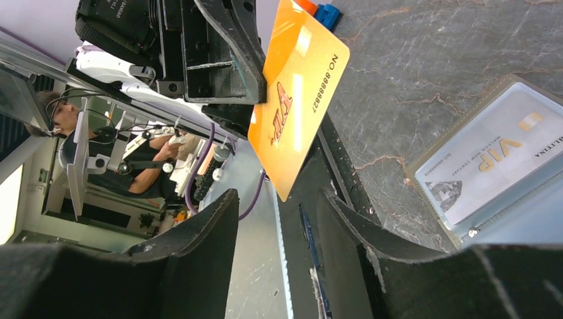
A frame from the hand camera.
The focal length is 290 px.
- finger-to-gold VIP card at pixel (x=307, y=56) gap (inches): 2.7
